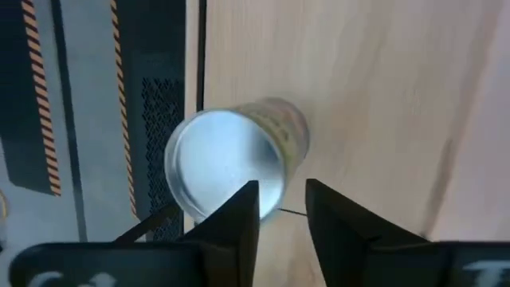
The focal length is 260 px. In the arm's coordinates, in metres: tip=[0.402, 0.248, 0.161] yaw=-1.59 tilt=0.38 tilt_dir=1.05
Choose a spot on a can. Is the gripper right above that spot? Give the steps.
Can: pixel (241, 143)
Going straight down, the gripper lands at: (290, 179)
Offset right in the image ≈ -0.023 m
Offset up in the image ≈ 0.018 m
Image right, in the arm's axes = (cos(yaw), sin(yaw)) = (cos(-1.59), sin(-1.59)) = (-0.019, -1.000)
Image up, in the arm's axes = (-sin(yaw), cos(yaw)) = (1.000, -0.019)
Move = offset right * image right + offset up * image up = -0.023 * (-0.019, -1.000) + 0.018 * (1.000, -0.019) = (0.018, 0.023) m
Target = tip + move = (0.402, 0.248) + (0.018, 0.023) = (0.420, 0.271) m
Length of the move = sqrt(0.018^2 + 0.023^2) = 0.029 m
Lined up (within 0.02 m)? 0.029 >= 0.02, so no
